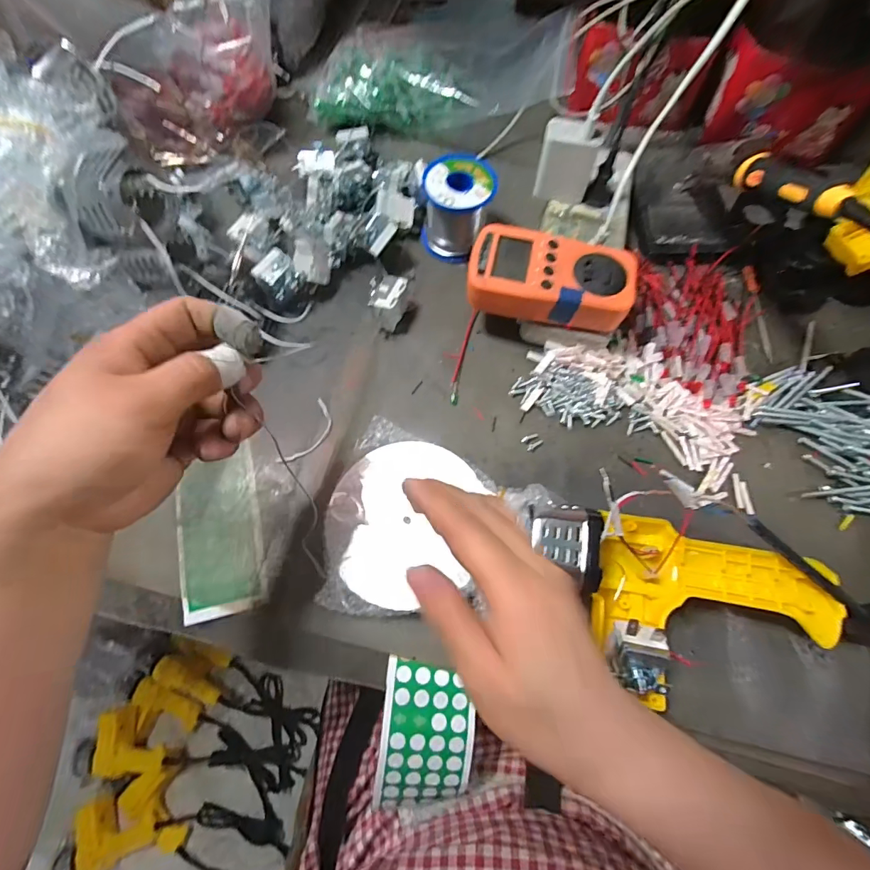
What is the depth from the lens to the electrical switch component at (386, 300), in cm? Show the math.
Edges: (389, 274), (389, 334)
Actual size across the view ≈ 5.3 cm
Size in pixels = 334 - 274 = 60 px
Focal length ≈ 430 px
Depth = focal length * actual size / size in pixels = 430 * 5.3 / 60 = 38.0 cm
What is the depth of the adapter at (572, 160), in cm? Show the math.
Edges: (577, 118), (560, 202)
Actual size across the view ≈ 7.7 cm
Size in pixels = sqrt((577 - 560)^2 + (202 - 118)^2) = 86 px
Depth = focal length * actual size / size in pixels = 430 * 7.7 / 86 = 38.5 cm
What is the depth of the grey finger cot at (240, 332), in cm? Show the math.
Edges: (213, 316), (262, 347)
Actual size across the view ≈ 2.9 cm
Size in pixels = sqrt((262 - 213)^2 + (347 - 316)^2) = 58 px
Depth = focal length * actual size / size in pixels = 430 * 2.9 / 58 = 21.5 cm
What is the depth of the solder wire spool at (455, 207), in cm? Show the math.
Edges: (459, 153), (459, 262)
Actual size across the view ≈ 10.3 cm
Size in pixels = 262 - 153 = 109 px
Depth = focal length * actual size / size in pixels = 430 * 10.3 / 109 = 40.6 cm
